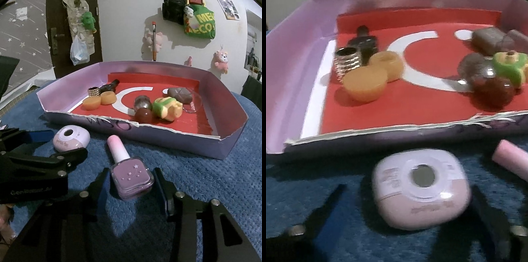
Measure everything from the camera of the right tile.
[request] Which is at less depth: the green-yellow toy at (511, 67) or the brown pouch at (488, 38)?
[reply] green-yellow toy
[request] Would the pale pink rounded case at (421, 192) make it through a 6.6 cm-wide passage?
[reply] Yes
[request] What distance separates the dark red ball at (495, 90) from the camera? I need it in cm.
[reply] 15.7
[request] The black bottle at (363, 38) or the lilac cardboard tray at (375, 136), which one's closer?
[reply] lilac cardboard tray
